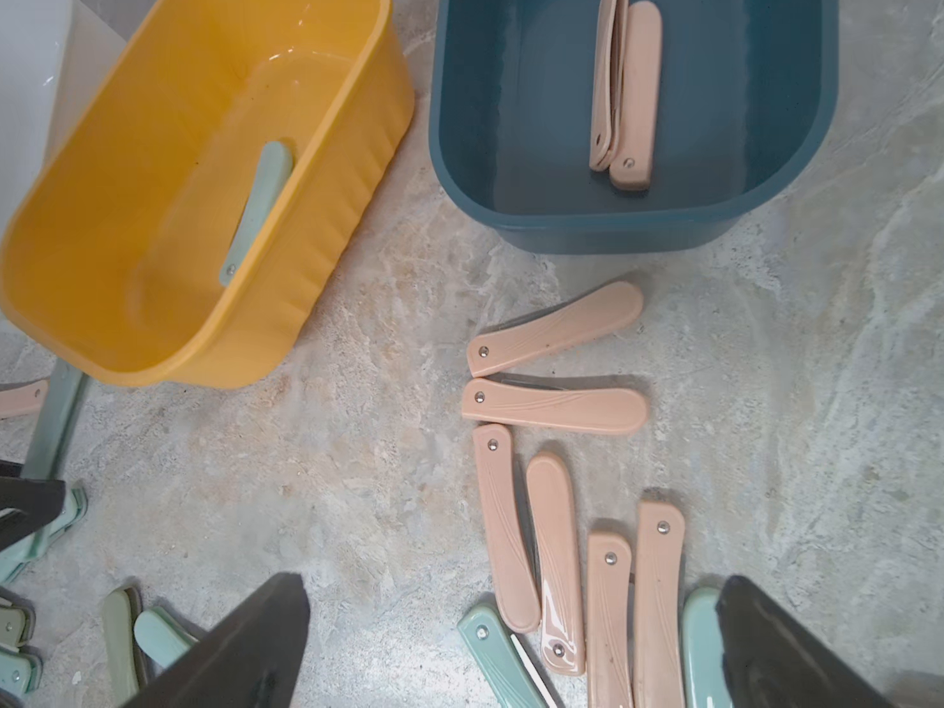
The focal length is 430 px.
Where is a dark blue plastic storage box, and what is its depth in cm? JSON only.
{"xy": [801, 108], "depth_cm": 17.4}
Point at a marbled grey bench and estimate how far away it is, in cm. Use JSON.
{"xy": [907, 406], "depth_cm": 19.7}
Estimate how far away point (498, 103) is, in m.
0.26
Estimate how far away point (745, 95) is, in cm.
22.7
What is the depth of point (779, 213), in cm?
22.3
